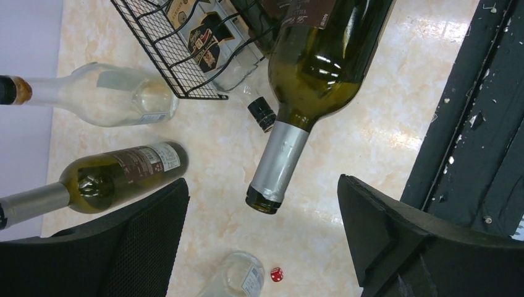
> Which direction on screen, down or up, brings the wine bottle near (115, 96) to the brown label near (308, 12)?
up
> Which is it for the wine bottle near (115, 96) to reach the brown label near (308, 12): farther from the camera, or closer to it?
closer
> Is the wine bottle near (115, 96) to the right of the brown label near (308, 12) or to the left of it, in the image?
left
